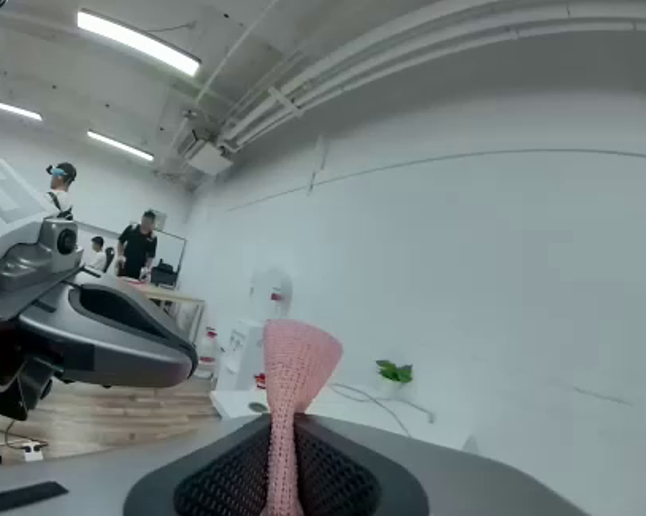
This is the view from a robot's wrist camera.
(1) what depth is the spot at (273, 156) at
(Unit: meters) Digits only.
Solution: 2.85
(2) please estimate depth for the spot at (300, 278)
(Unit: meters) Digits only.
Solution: 1.89
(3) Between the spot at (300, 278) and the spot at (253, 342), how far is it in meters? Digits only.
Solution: 0.62
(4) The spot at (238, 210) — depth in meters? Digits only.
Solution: 3.01
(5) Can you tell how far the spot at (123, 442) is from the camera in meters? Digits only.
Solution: 0.88
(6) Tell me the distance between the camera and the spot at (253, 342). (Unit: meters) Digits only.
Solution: 1.68
